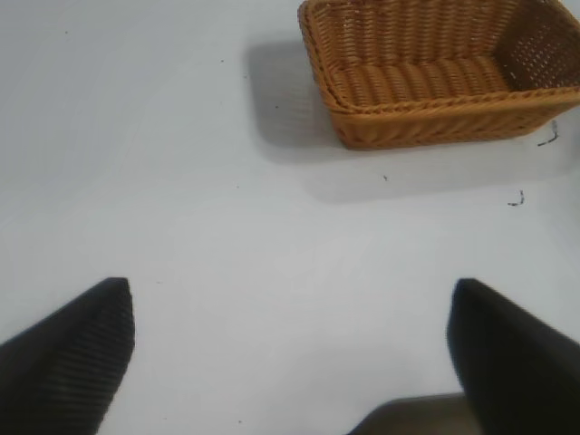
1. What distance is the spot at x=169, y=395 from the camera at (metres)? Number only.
0.312
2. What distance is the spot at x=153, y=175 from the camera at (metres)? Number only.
0.419
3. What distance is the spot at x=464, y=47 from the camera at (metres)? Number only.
0.511
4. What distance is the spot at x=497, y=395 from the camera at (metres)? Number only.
0.101
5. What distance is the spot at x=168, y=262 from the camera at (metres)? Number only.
0.370
